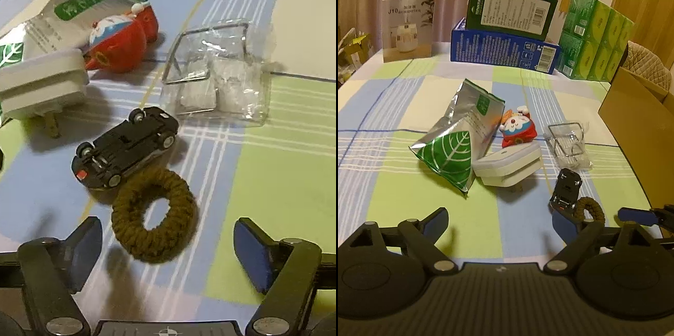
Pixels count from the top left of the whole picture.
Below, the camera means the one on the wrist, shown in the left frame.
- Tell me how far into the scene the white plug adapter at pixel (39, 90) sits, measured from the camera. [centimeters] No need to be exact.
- The depth is 21 centimetres.
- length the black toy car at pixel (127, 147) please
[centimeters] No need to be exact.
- I'd guess 7 centimetres.
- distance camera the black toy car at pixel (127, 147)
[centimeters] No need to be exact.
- 20 centimetres or so.
